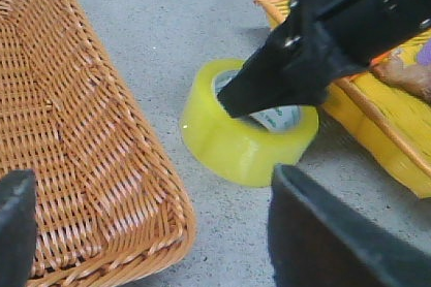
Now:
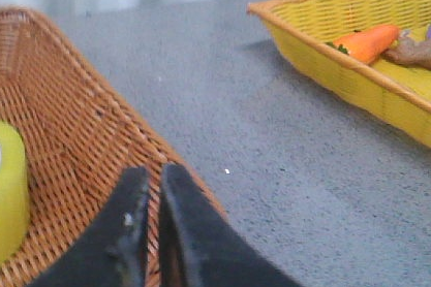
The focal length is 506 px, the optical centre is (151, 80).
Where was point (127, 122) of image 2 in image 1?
[120, 102]
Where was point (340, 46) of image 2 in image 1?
hidden
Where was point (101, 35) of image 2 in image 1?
out of view
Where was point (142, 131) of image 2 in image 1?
[132, 115]
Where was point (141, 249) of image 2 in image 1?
on the gripper
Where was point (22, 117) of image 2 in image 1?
[14, 62]
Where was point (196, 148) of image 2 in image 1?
[176, 129]
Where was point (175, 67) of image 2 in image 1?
[171, 38]
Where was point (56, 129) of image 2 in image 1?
[46, 84]
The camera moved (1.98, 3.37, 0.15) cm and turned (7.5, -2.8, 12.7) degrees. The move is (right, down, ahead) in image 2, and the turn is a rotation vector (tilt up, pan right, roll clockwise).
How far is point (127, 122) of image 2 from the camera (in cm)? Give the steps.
Match in image 1: (120, 102)
Lens distortion: small
With the camera's turn undone = (120, 102) rotated by (-7.5, 2.8, -12.7) degrees = (157, 172)
Parallax in y = 172 − 122 = 50 px
Pixels from centre = 172 − 80 = 92 px
Depth = (focal length × move down − pixels from centre × move ahead) / parallax = (506 × 3.37 − 92 × 0.15) / 50 = (1705.22 − 13.8) / 50 = 1691.42 / 50 = 33.8 cm
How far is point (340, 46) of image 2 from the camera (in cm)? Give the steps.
Match in image 1: hidden, so can't triangulate
Depth ≈ 50.1 cm
